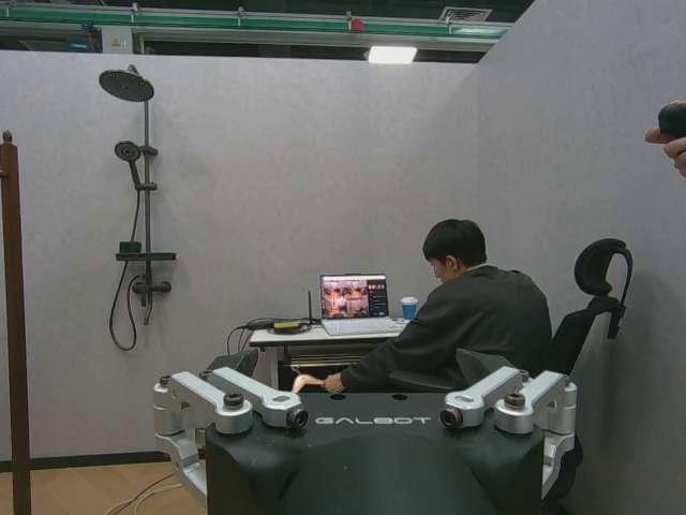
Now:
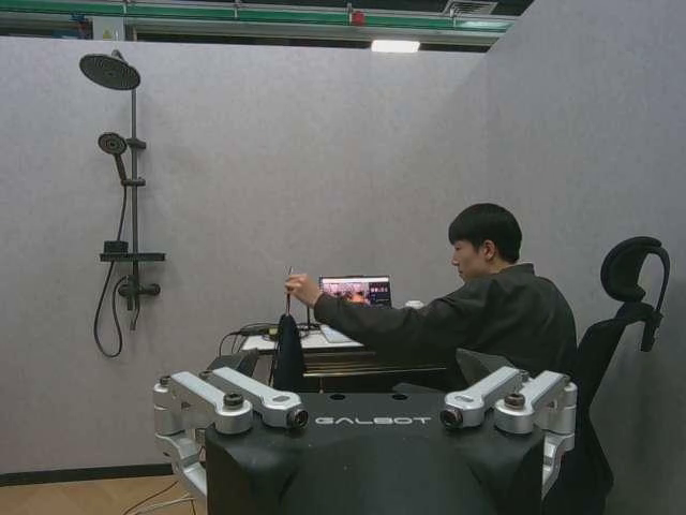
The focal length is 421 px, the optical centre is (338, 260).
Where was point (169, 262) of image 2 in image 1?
[180, 261]
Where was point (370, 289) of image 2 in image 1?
[367, 286]
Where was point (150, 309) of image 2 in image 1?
[162, 305]
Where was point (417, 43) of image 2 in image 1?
[414, 49]
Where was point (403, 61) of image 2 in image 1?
[399, 72]
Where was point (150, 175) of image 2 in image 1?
[162, 180]
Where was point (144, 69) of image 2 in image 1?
[156, 81]
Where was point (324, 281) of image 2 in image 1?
[324, 279]
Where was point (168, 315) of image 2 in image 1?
[179, 311]
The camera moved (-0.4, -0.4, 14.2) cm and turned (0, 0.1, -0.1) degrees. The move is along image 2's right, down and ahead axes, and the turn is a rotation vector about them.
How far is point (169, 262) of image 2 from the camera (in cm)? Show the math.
Match in image 1: (180, 261)
Lens distortion: small
With the camera's turn undone = (180, 261) rotated by (0, -0.1, 0.1) degrees = (179, 261)
Parallax in x = 179 − 169 = 10 px
Pixels from centre = 179 − 338 = -159 px
Depth = (focal length × move right − pixels from centre × move ahead) / parallax = (421 × (-0.4) − (-159) × 14.2) / 10 = (-168.4 − (-2257.8)) / 10 = 2089.4 / 10 = 208.9 cm
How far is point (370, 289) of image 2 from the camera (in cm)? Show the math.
Match in image 1: (367, 286)
Lens distortion: small
With the camera's turn undone = (367, 286) rotated by (0, -0.1, 0.1) degrees = (366, 286)
Parallax in x = 366 − 370 = -4 px, too small to triangulate
Estimated depth ≈ 202.1 cm
